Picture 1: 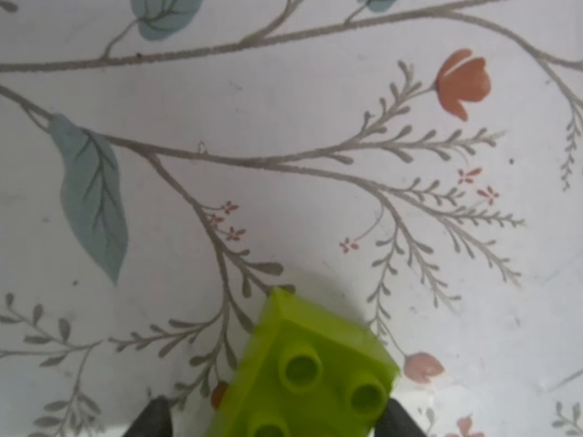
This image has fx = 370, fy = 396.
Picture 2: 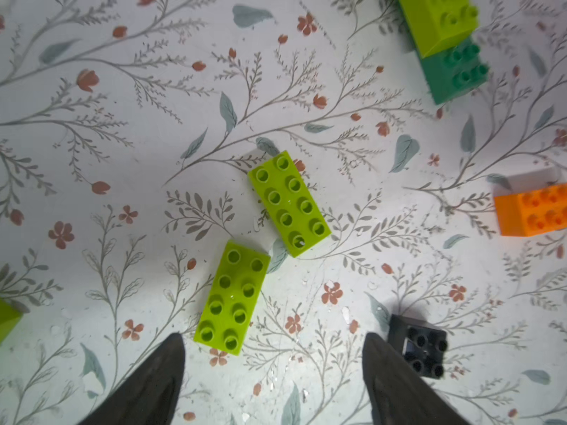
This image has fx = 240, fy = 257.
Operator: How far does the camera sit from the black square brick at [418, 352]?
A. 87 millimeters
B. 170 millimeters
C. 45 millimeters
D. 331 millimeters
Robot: B
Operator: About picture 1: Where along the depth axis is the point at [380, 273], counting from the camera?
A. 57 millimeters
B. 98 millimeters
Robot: B
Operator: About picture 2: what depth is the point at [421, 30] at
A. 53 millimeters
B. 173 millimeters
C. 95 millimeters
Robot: B
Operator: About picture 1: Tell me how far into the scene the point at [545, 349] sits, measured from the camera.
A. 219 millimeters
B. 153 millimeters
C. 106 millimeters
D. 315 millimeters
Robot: C
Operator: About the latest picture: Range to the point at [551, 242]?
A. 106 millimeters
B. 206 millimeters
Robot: B
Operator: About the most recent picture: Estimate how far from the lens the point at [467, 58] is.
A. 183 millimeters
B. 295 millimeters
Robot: A
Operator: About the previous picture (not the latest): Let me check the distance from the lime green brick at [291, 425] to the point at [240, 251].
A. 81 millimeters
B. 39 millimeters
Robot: B
